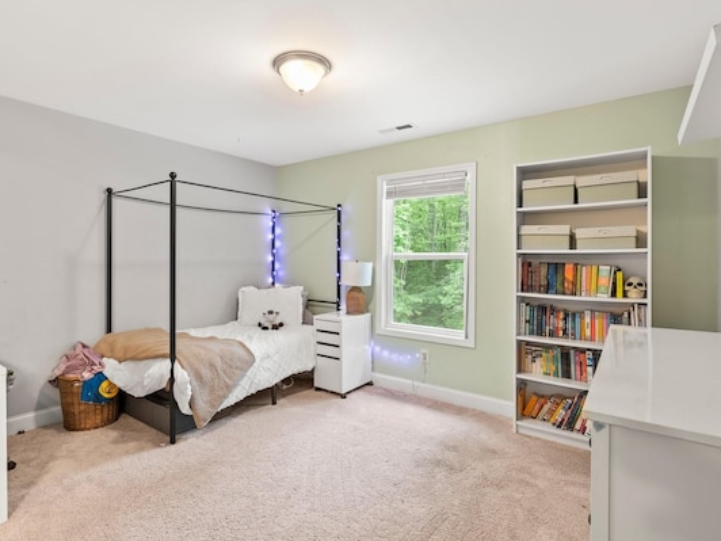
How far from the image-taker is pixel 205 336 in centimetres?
347

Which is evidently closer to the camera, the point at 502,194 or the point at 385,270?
the point at 502,194

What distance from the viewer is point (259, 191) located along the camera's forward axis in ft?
15.5

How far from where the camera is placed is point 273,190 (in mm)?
4899

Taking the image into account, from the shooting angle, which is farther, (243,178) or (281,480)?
(243,178)

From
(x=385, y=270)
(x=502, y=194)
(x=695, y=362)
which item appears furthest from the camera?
(x=385, y=270)

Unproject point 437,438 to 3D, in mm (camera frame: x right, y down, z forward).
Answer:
(532, 1190, 2965)

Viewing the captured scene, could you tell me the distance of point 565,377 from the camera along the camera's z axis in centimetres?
303

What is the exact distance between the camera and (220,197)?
14.0ft

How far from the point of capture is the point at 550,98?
2.99 metres

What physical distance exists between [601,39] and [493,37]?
0.56 meters

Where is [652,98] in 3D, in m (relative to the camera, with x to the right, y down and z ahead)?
(1.92, -1.14, 2.90)

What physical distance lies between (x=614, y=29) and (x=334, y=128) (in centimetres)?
203

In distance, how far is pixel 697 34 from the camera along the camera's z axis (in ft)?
7.22

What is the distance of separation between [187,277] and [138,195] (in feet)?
2.86

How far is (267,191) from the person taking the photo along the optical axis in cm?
483

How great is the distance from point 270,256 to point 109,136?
6.68 feet

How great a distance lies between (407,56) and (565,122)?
155 cm

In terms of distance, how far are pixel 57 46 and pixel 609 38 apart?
9.41ft

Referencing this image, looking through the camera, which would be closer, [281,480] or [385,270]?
[281,480]

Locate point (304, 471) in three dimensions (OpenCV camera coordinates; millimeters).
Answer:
(-343, 1204, 2458)

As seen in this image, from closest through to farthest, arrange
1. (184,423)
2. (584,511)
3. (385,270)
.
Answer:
(584,511) → (184,423) → (385,270)

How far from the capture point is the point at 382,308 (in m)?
4.13
